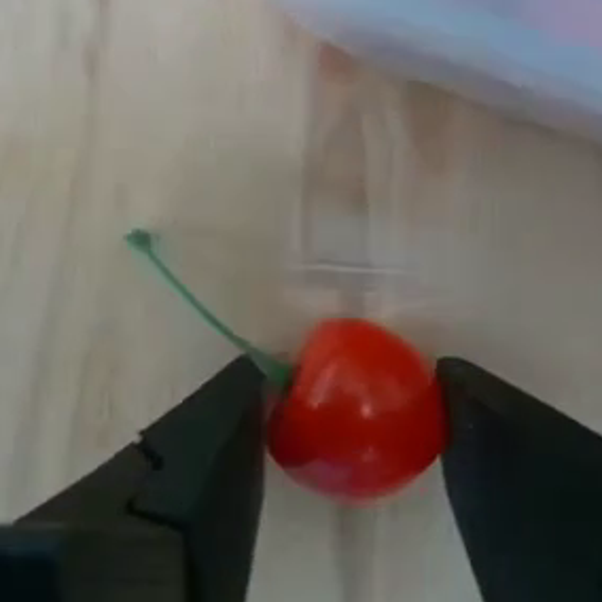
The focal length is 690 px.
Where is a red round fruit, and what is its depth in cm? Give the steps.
Pixel: (357, 418)
Edge pixels: (328, 493), (400, 340)
Size in the image = √((400 - 328)² + (493 - 340)²) = 169 px
Physical size ≈ 2.5 cm
Distance = focal length · physical size / size in the image = 690 · 2.5 / 169 = 10.2 cm
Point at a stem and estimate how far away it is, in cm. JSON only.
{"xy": [140, 238], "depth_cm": 11.0}
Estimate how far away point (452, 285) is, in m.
0.116
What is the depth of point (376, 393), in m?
0.097
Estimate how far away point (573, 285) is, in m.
0.118
